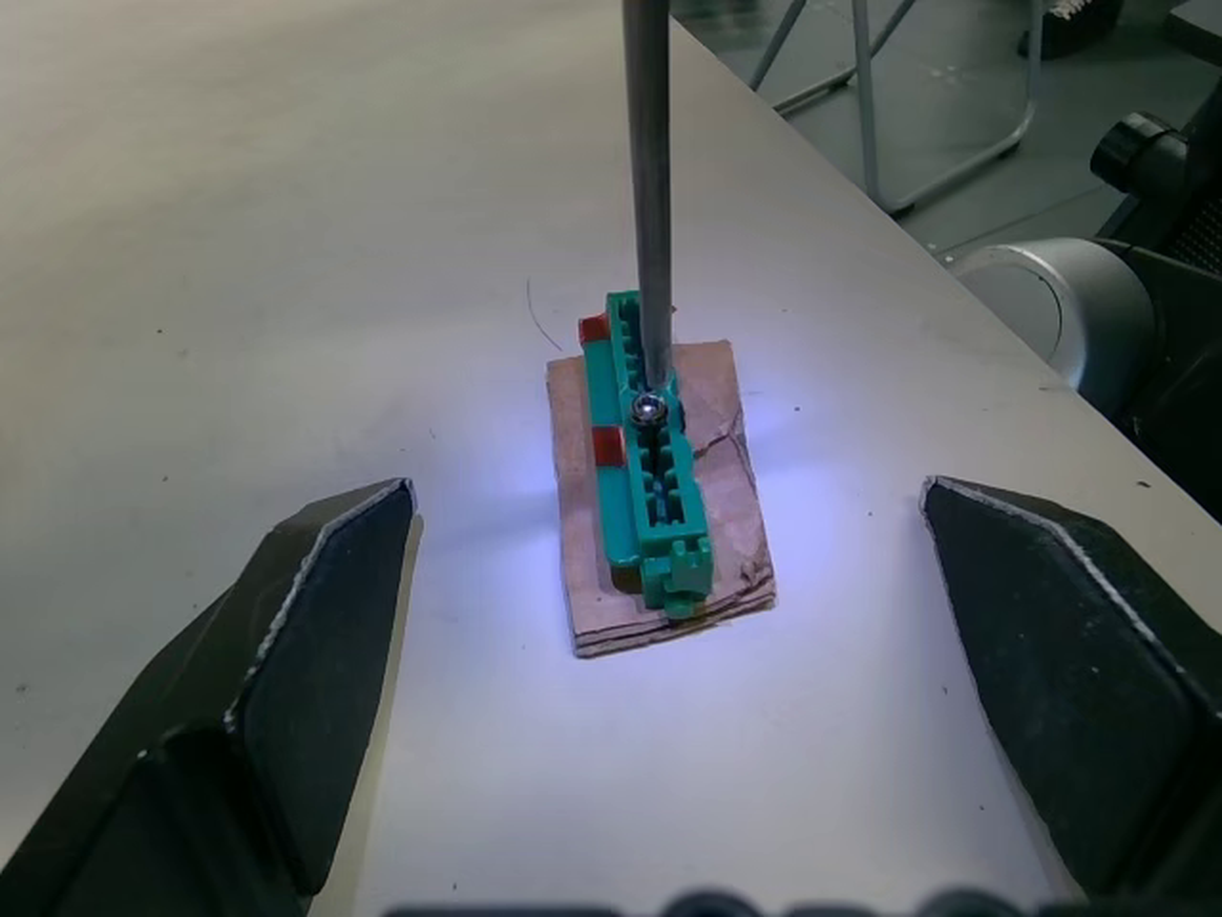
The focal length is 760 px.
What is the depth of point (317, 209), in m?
0.165
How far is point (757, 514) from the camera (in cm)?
10.3
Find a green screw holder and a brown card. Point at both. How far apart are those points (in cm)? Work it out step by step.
Green screw holder: pixel (652, 507), depth ≈ 9.4 cm
Brown card: pixel (613, 619), depth ≈ 9.6 cm
Difference across the image ≈ 1.5 cm
Depth difference = 9.6 − 9.4 = 0.2 cm
Distance = √(difference across the image² + depth difference²) = √(1.5² + 0.2²) = 1.5 cm
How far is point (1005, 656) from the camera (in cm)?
8.1
